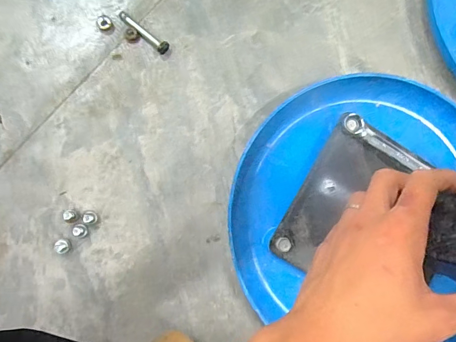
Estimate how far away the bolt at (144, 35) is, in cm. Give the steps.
Edge pixels: (121, 11), (167, 51)
Real span ≈ 6.4 cm
Span in pixels = sqrt((167 - 121)^2 + (51 - 11)^2) = 61 px
Focal length ≈ 360 px
Distance from the camera = focal length * real span / span in pixels = 360 * 6.4 / 61 = 37.8 cm
